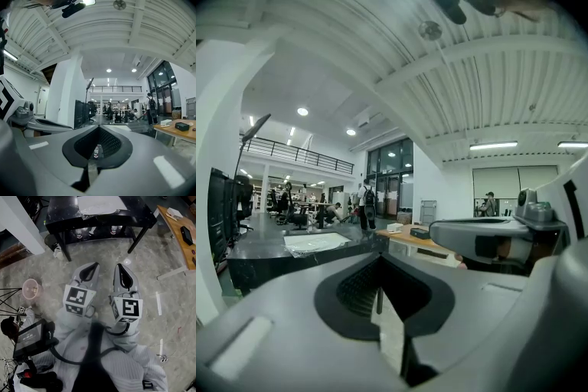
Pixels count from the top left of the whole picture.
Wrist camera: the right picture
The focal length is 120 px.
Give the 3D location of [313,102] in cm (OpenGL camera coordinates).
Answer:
(-345.7, 430.6, -362.9)

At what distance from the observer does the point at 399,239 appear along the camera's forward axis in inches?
53.15

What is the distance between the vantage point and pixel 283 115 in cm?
356.7

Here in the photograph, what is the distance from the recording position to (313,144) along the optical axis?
541.6 cm

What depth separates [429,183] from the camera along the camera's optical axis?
4.697m

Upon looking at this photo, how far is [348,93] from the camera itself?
11.860ft

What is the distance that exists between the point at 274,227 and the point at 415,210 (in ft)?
16.204

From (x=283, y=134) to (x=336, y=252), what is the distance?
766.8 cm

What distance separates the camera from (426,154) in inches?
125.68

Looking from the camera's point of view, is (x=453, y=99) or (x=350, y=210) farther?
(x=350, y=210)

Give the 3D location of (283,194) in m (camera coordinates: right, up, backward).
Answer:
(-4.023, 0.072, -3.252)

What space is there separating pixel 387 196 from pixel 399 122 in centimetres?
445.1

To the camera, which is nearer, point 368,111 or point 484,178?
point 484,178

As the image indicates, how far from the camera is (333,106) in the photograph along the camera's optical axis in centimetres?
415.1

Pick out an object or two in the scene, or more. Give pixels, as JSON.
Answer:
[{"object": "bag", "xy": [316, 243]}]

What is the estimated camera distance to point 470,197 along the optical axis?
383.7 cm

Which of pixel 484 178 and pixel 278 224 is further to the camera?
pixel 484 178

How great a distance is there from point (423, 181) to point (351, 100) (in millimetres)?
4753
